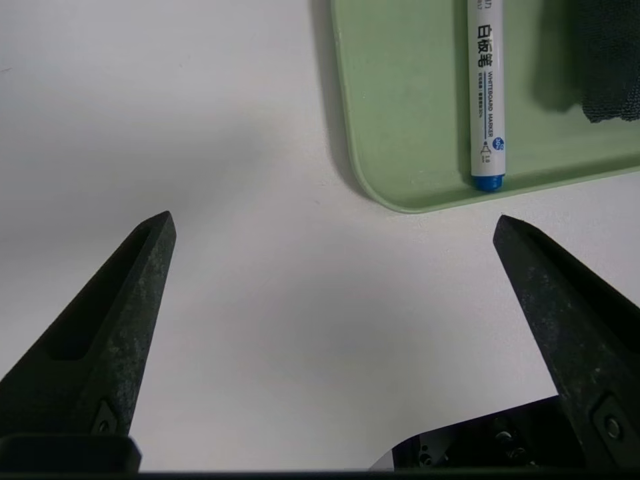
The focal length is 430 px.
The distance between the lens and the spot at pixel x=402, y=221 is 9.2 in.
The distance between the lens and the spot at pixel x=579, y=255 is 10.4 in.
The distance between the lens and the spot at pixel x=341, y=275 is 9.1 in.
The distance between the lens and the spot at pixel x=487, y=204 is 9.6 in.
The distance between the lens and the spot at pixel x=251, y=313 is 8.8 in.
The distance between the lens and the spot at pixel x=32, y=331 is 7.9 in.
